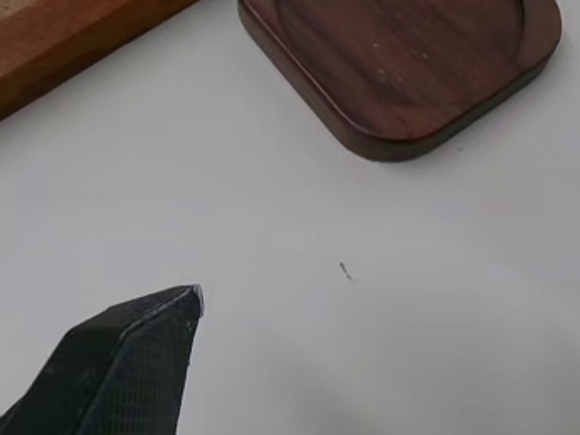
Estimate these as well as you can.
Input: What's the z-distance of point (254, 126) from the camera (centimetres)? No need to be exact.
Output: ~20cm.
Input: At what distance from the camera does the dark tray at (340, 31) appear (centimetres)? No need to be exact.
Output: ~21cm.
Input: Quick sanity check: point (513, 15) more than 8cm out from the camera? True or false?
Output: True.
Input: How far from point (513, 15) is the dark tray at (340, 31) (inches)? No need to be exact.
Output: ~2in.
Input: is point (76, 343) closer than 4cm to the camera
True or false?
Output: False.
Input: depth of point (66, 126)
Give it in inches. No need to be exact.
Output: ~8in.
